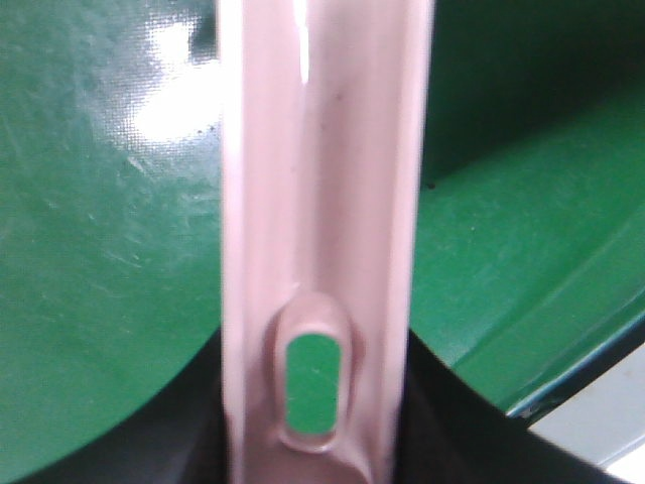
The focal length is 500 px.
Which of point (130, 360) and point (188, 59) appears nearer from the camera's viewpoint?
point (188, 59)

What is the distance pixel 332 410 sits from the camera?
8.73 inches

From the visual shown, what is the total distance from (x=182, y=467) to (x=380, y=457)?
46 millimetres

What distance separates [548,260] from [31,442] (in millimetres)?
264

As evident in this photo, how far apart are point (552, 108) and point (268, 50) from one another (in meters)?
0.095

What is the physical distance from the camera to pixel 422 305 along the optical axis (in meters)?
0.198

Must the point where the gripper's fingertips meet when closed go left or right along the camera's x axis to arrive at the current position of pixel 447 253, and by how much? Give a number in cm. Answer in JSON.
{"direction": "right", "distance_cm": 5.2}

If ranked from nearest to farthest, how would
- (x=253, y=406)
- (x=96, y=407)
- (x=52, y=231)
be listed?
(x=253, y=406) → (x=52, y=231) → (x=96, y=407)

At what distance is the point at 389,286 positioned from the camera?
3.85 inches

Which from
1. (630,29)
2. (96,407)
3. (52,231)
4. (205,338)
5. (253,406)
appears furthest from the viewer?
(96,407)

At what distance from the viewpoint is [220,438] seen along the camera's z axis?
0.067 metres

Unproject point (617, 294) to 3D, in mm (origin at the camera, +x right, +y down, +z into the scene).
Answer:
(118, 28, 191)

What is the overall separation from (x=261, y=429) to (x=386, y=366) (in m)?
0.027

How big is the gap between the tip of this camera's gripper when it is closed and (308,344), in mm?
94

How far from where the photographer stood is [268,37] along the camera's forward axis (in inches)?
4.32

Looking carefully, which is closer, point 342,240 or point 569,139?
point 342,240

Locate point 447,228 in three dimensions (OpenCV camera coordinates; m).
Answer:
(0.051, 0.002, 0.179)

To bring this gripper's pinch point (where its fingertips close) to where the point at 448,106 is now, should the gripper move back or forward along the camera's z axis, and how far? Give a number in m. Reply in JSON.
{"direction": "forward", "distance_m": 0.036}

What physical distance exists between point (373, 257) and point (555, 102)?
3.51 inches

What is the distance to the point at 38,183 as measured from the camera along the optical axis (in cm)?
17.9

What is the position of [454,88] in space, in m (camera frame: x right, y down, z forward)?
(0.045, -0.041, 0.153)

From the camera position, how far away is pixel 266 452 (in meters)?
0.098

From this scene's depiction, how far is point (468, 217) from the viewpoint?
0.578 feet

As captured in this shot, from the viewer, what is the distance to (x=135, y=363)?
22.5 centimetres

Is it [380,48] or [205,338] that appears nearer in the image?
[380,48]

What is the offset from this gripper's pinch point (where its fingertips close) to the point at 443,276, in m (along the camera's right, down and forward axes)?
(0.052, -0.009, 0.070)

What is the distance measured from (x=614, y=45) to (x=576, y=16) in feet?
0.048
